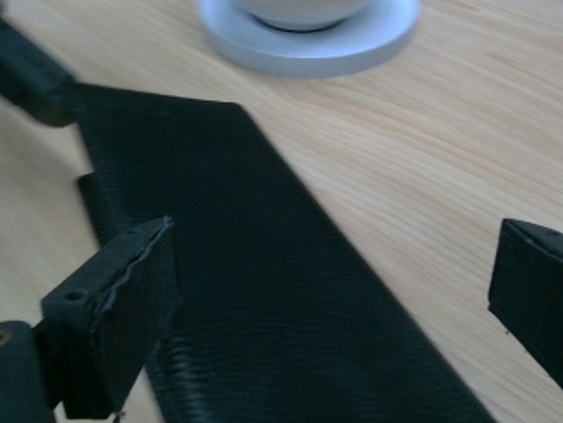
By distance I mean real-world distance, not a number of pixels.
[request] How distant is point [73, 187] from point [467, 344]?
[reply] 0.204 m
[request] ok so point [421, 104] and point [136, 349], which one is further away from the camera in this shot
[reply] Point [421, 104]
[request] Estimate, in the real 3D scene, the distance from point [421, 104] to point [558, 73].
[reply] 0.108 m
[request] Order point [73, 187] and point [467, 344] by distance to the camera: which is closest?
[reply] Point [467, 344]
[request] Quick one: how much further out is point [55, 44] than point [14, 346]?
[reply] 0.227 m
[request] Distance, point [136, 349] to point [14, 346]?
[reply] 0.020 m
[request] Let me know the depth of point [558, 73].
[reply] 0.253 m
